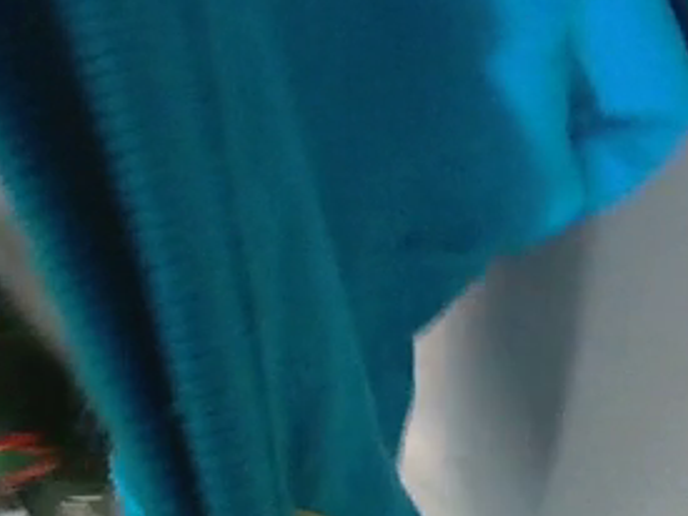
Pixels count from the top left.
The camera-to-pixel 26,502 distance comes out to 18 inches.
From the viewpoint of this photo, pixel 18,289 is 19 inches away.
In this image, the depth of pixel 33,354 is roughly 18 inches.
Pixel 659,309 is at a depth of 12 inches.
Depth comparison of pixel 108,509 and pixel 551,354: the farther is pixel 108,509.
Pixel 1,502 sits 18 inches from the camera.
